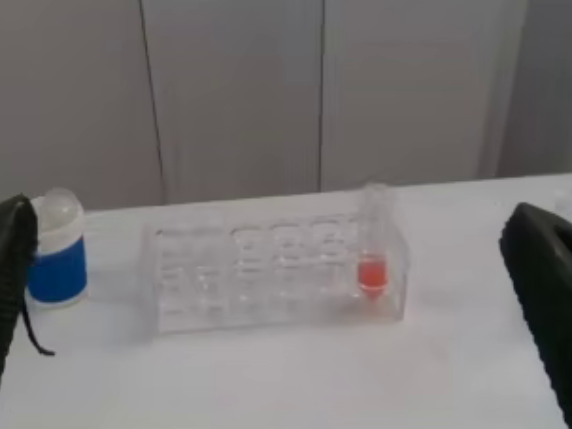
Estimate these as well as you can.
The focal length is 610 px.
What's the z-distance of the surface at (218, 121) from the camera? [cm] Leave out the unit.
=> 145.8
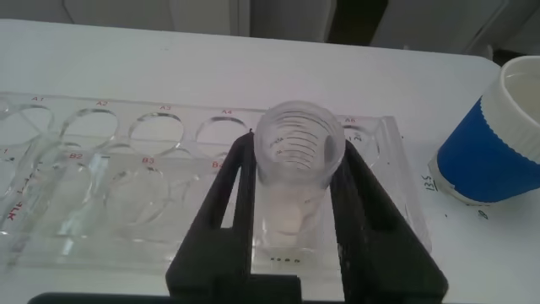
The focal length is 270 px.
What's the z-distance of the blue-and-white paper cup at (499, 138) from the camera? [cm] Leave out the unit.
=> 16.7
